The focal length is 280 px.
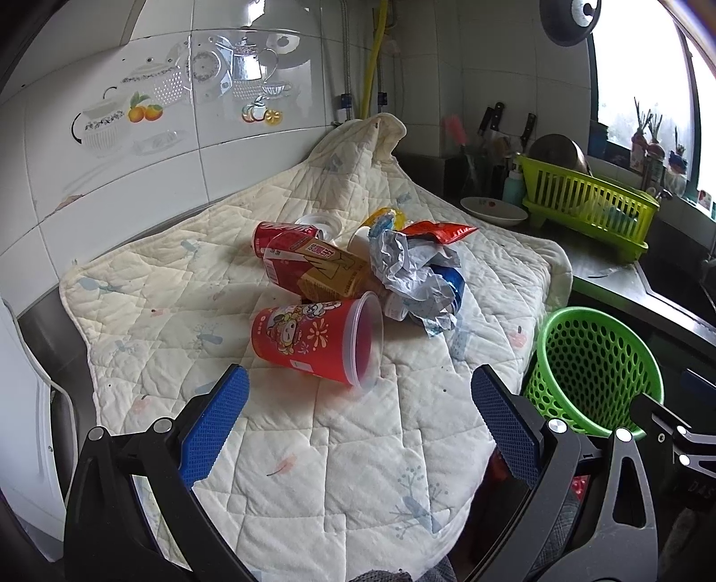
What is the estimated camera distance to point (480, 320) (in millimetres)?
327

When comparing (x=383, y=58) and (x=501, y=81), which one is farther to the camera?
(x=501, y=81)

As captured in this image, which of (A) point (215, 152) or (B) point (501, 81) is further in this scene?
(B) point (501, 81)

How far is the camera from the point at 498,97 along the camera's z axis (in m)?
0.71

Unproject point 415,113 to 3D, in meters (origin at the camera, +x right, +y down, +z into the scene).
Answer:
(0.174, -0.561, 0.743)

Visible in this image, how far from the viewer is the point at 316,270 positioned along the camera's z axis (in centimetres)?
29.3

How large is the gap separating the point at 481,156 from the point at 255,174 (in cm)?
67.6

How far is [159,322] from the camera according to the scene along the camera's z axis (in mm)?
332

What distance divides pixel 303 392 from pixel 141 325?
0.30 metres

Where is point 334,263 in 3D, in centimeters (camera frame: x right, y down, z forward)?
(-2.8, -2.7, 28.9)

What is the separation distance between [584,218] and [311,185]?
2.217ft

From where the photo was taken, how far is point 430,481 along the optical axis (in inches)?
6.79

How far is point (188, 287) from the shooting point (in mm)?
405

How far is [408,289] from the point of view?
0.829ft

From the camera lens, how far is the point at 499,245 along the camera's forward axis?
50.2cm

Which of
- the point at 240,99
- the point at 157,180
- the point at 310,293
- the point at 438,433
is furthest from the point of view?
the point at 240,99

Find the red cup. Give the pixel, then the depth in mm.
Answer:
(313, 340), 224 mm

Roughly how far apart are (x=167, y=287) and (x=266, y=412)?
12.14 inches
